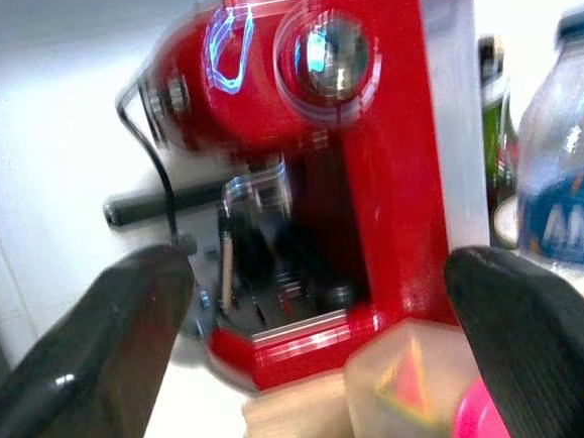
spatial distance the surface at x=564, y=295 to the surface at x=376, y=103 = 20.7 cm
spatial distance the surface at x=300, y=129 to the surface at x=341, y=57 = 4.6 cm
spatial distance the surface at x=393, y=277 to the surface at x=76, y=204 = 31.4 cm
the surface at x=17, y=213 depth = 39.0 cm
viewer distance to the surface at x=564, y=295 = 6.7 cm
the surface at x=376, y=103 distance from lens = 25.6 cm
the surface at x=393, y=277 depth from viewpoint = 28.6 cm
